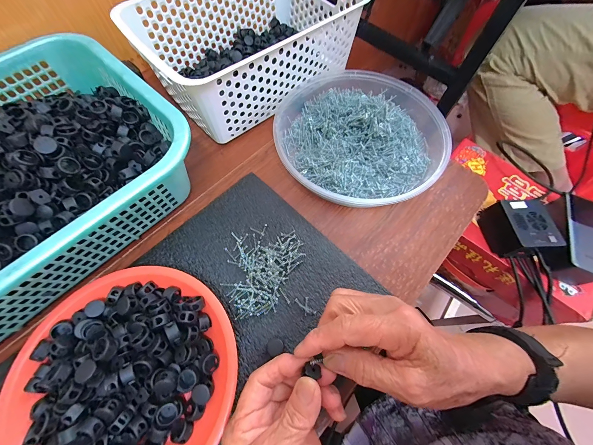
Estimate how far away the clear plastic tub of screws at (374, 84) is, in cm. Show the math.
Endpoints: (272, 135), (451, 135)
Actual span ≈ 25.7 cm
Span in pixels = 451 − 272 = 179 px
Focal length ≈ 250 px
Distance from the camera = focal length × actual span / span in pixels = 250 × 25.7 / 179 = 35.9 cm
